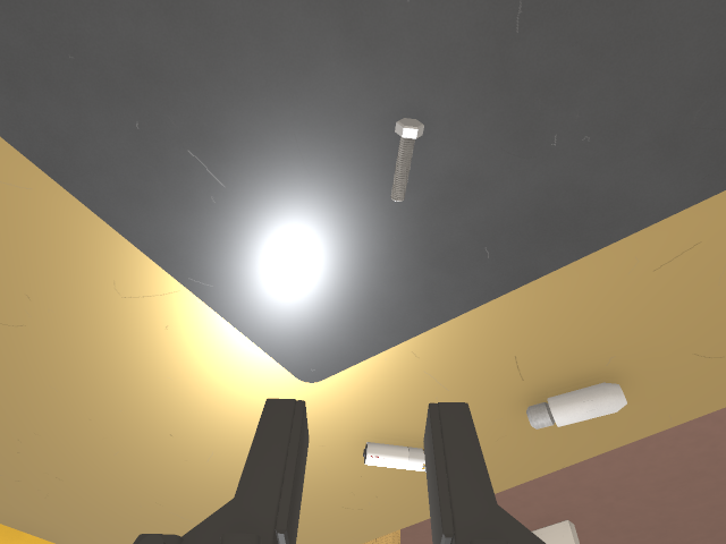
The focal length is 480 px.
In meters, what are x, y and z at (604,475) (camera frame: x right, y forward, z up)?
(1.045, 2.065, -0.883)

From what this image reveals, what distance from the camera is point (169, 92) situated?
0.18 metres

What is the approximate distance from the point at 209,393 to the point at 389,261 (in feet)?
0.50

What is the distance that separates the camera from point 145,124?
0.19 m

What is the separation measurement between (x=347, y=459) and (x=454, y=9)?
0.29 meters

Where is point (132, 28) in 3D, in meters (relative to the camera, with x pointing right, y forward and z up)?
(-0.082, 0.169, 0.086)

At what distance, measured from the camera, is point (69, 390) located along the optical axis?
0.988ft

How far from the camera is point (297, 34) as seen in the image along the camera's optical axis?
0.17 m

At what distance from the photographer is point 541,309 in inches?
9.58

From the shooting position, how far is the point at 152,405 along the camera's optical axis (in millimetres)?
307

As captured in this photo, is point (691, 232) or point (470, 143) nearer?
point (470, 143)

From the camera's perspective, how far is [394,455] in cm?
31.3

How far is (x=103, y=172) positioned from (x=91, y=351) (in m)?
0.12

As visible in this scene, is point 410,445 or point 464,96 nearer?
point 464,96

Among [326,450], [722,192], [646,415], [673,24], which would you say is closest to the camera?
[673,24]

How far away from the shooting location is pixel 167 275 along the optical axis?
0.24 meters

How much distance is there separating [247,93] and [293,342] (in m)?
0.14
